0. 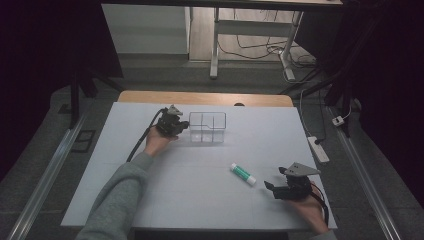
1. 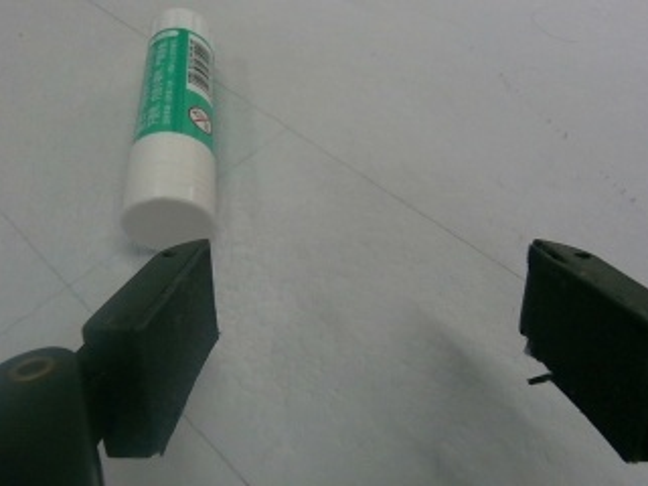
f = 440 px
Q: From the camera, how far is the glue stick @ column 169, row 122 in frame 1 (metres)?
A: 0.132 m
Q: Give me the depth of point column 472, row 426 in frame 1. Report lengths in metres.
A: 0.110 m
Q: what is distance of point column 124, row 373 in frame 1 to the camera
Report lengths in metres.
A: 0.065 m
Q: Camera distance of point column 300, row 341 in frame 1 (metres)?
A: 0.121 m
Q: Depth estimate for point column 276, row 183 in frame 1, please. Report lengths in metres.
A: 0.153 m
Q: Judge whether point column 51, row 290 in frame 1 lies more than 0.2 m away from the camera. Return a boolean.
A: False
